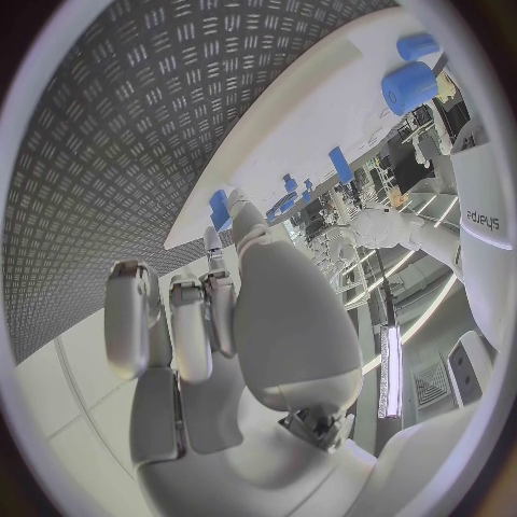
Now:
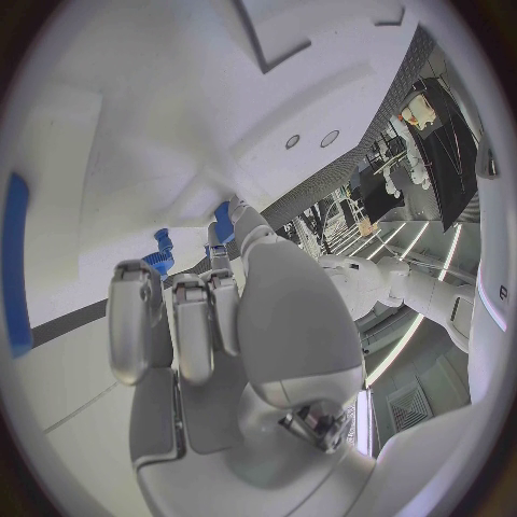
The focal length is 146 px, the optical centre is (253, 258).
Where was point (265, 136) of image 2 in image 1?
[354, 148]
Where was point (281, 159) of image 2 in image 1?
[354, 153]
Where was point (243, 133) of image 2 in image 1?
[351, 148]
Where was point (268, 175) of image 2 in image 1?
[347, 159]
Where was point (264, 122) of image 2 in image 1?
[356, 145]
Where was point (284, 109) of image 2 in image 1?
[362, 141]
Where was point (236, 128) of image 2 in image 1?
[350, 147]
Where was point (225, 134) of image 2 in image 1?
[348, 148]
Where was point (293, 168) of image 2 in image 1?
[355, 155]
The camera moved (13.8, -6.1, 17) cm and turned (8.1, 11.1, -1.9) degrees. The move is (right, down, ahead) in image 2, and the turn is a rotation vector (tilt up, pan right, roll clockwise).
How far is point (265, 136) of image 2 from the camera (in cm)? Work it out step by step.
Match in image 1: (354, 148)
Lens distortion: too large to triangulate
Estimated depth ≈ 8.1 cm
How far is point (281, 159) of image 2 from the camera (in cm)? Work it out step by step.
Match in image 1: (354, 153)
Lens distortion: too large to triangulate
Estimated depth ≈ 11.6 cm
